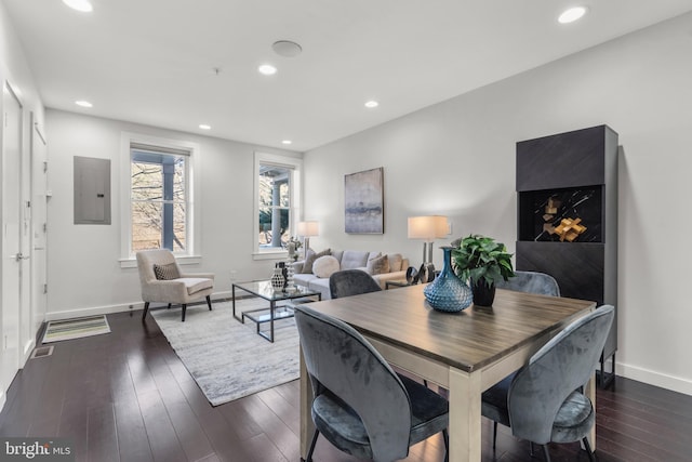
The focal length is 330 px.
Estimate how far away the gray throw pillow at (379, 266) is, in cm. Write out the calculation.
Edges: (367, 267), (389, 263)
Actual size ≈ 28.4 cm
Size in pixels = sqrt((389 - 367)^2 + (267 - 263)^2) = 22 px
Depth = focal length * actual size / size in pixels = 330 * 28.4 / 22 = 426.0 cm
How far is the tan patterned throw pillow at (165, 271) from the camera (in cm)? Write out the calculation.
Edges: (154, 272), (179, 270)
Actual size ≈ 34.2 cm
Size in pixels = sqrt((179 - 154)^2 + (272 - 270)^2) = 25 px
Depth = focal length * actual size / size in pixels = 330 * 34.2 / 25 = 451.4 cm
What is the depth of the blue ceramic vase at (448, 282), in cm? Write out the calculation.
Edges: (448, 246), (448, 313)
Actual size ≈ 30.5 cm
Size in pixels = 313 - 246 = 67 px
Depth = focal length * actual size / size in pixels = 330 * 30.5 / 67 = 150.2 cm
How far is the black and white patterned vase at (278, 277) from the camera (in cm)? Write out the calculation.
Edges: (279, 262), (279, 289)
Actual size ≈ 32.5 cm
Size in pixels = 289 - 262 = 27 px
Depth = focal length * actual size / size in pixels = 330 * 32.5 / 27 = 397.2 cm
